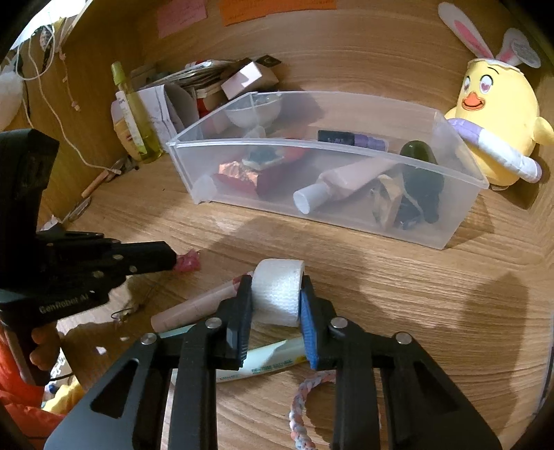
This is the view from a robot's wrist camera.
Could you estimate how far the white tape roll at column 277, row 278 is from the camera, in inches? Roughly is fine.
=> It's about 4 inches away.
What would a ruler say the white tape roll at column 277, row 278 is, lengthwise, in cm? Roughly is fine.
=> It measures roughly 4 centimeters.
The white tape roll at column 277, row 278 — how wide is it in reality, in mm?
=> Probably around 24 millimeters.
